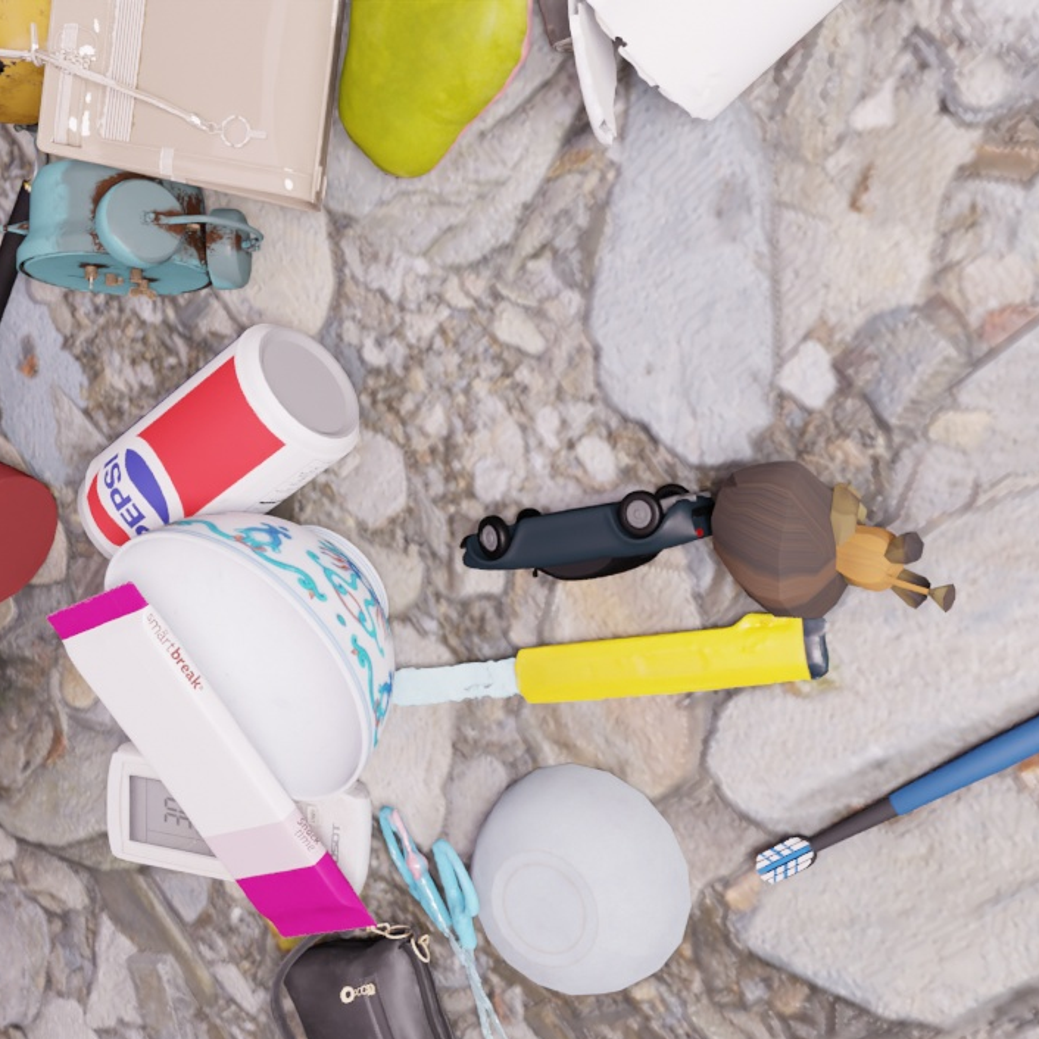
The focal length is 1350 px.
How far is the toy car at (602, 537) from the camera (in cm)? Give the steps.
Opposite edges: (463, 561), (711, 516)
True span ≈ 10.6 cm
Span in pixels = √((711 − 463)² + (561 − 516)²) = 252 px
Depth = focal length × true span ÷ span in pixels = 1350 × 10.6 ÷ 252 = 56.8 cm
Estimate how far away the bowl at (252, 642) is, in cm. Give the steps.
Opposite edges: (143, 534), (359, 777)
True span ≈ 14.9 cm
Span in pixels = √((359 − 143)² + (777 − 534)²) = 325 px
Depth = focal length × true span ÷ span in pixels = 1350 × 14.9 ÷ 325 = 61.9 cm
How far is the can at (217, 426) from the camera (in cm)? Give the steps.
Opposite edges: (104, 554), (337, 360)
True span ≈ 14.3 cm
Span in pixels = √((337 − 104)² + (554 − 360)²) = 303 px
Depth = focal length × true span ÷ span in pixels = 1350 × 14.3 ÷ 303 = 63.7 cm
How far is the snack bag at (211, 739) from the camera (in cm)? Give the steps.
Opposite edges: (85, 599), (328, 932)
True span ≈ 19.0 cm
Span in pixels = √((328 − 85)² + (932 − 599)²) = 412 px
Depth = focal length × true span ÷ span in pixels = 1350 × 19.0 ÷ 412 = 62.3 cm
